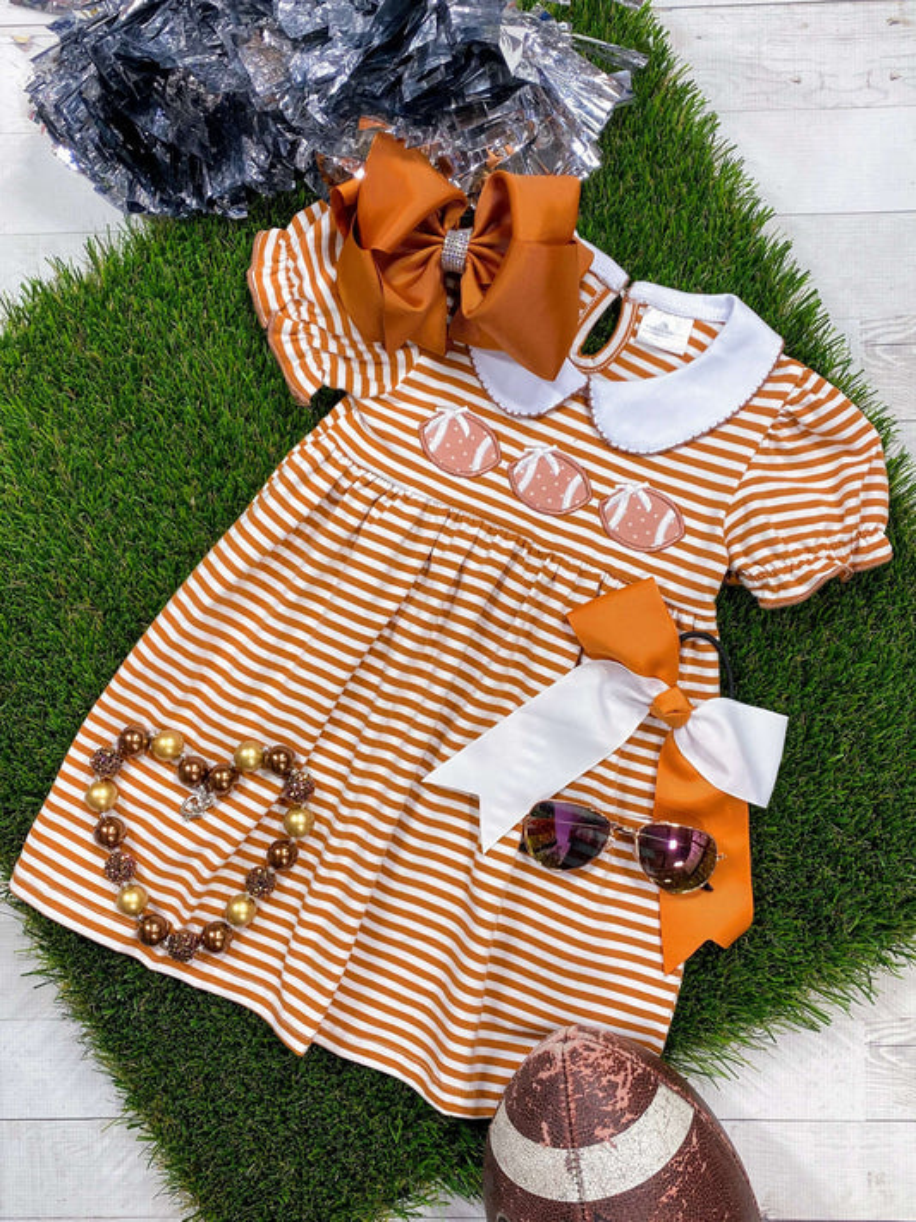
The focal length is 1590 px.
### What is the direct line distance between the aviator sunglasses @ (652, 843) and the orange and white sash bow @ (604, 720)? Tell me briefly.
Just about 7.7 cm.

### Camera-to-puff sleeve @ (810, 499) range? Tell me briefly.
Maybe 92.7 cm.

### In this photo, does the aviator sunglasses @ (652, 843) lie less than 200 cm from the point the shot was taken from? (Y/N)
Y

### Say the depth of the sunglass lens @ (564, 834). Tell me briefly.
Somewhere near 93.7 cm.

